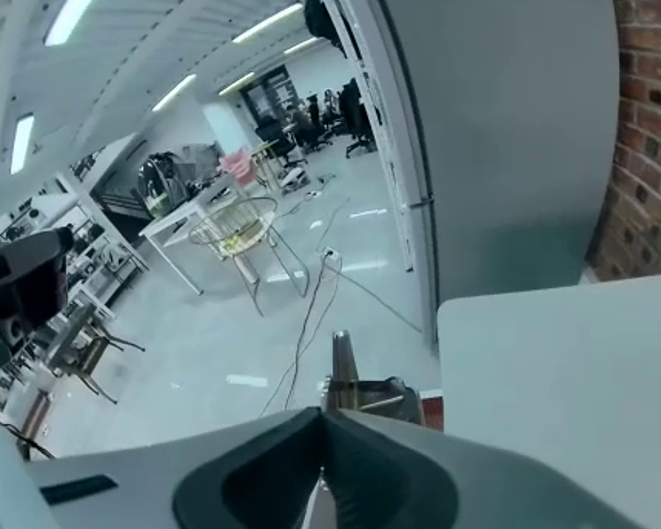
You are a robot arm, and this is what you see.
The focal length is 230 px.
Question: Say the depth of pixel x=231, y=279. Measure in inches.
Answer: 79.7 in.

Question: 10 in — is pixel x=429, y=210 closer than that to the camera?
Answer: No.

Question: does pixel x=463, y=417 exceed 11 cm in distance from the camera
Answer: Yes.

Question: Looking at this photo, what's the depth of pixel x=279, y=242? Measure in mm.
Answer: 2200 mm.

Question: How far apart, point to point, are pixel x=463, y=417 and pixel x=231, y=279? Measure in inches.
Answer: 83.8 in.

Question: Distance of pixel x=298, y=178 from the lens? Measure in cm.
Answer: 338.5 cm.

